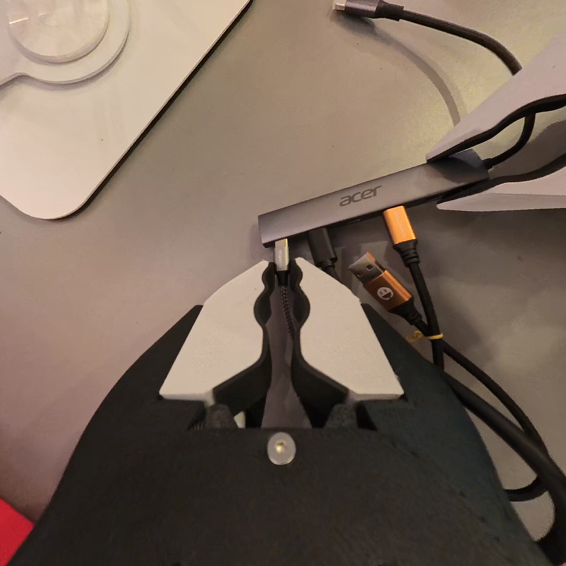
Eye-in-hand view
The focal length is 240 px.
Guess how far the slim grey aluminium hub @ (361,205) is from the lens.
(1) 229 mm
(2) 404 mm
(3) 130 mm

3

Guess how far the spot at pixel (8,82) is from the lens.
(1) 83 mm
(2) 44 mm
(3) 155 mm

3

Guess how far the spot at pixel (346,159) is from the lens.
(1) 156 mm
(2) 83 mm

1

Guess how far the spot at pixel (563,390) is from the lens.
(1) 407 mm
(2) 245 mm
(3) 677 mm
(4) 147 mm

4

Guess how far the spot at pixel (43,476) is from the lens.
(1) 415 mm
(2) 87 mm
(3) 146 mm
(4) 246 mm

3

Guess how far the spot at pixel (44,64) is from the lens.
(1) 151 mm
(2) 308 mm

1

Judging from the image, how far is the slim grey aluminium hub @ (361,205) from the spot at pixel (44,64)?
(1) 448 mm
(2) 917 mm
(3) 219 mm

3

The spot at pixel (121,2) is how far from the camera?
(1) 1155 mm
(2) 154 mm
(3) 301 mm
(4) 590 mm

2

